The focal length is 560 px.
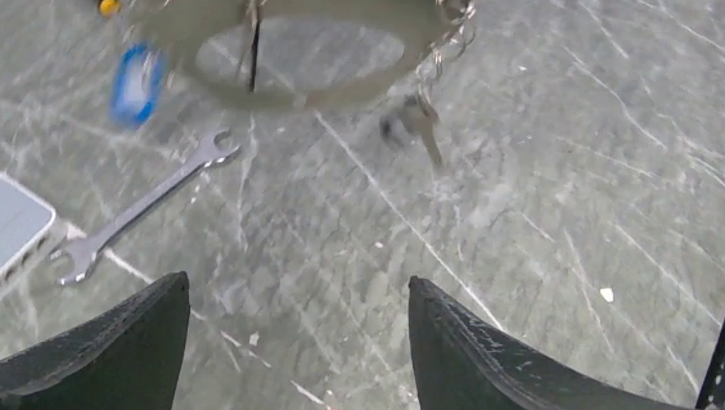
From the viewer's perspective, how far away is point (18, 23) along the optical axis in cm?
50.9

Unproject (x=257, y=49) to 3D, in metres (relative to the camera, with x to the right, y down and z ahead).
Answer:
(-0.096, -0.141, 0.501)

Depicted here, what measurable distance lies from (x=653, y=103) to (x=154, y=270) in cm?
43.2

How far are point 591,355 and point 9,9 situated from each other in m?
0.593

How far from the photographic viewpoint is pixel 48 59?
1.596 feet

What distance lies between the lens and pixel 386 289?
1.268 ft

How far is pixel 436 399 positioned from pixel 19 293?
0.360m

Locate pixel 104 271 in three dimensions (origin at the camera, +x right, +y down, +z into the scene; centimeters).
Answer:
(-18.3, 4.7, 38.0)

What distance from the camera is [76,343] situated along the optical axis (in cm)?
9.2

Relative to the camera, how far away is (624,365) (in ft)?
1.207

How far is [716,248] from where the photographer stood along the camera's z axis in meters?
0.420

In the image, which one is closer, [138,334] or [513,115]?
[138,334]

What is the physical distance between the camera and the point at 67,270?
37.8 centimetres

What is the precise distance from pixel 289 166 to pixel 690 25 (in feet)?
1.348

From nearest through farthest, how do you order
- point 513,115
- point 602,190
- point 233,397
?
1. point 233,397
2. point 602,190
3. point 513,115

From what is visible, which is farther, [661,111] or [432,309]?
[661,111]

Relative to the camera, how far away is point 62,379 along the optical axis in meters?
0.076

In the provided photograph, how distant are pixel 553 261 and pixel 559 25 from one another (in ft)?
0.839

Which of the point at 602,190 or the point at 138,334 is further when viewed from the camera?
the point at 602,190

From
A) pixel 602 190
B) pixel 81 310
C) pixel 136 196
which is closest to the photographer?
pixel 81 310

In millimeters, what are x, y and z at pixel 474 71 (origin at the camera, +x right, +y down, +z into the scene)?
(98, -118, 504)

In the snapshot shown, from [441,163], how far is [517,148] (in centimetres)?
6.5

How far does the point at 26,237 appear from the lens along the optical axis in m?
0.366
